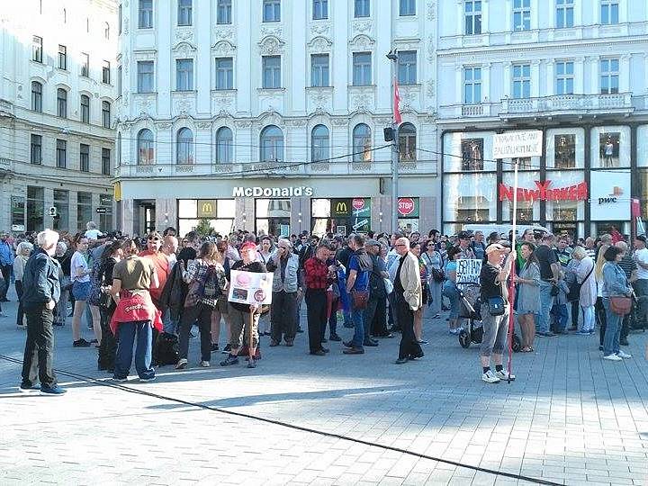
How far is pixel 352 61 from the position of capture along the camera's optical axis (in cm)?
4116

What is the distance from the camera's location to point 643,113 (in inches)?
1483

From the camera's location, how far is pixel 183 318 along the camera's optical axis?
11.0 meters

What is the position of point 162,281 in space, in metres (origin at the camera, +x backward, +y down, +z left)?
(-10.84, 0.54, 2.27)

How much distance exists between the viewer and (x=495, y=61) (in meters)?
39.3

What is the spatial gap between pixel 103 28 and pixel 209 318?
5262 centimetres

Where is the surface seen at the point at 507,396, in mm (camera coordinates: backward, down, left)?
(-8953, 1784, -2129)

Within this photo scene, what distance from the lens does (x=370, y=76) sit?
41000 mm

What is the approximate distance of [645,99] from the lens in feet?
124

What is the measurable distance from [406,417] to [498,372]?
101 inches

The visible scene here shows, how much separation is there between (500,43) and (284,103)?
11.7 m

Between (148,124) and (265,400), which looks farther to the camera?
(148,124)

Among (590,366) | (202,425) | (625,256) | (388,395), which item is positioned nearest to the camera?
(202,425)

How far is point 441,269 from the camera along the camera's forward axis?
17797 mm

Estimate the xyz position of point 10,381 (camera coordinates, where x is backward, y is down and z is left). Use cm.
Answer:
(-979, 176, 399)

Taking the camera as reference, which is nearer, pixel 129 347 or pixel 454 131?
pixel 129 347

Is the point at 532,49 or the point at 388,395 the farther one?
the point at 532,49

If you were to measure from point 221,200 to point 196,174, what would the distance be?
1.99 meters

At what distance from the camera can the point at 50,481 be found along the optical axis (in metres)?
5.75

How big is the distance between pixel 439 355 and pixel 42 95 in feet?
153

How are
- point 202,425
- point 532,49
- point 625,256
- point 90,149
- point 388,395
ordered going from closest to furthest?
point 202,425
point 388,395
point 625,256
point 532,49
point 90,149

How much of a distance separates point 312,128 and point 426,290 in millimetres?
27226

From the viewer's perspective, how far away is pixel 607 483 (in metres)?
5.74
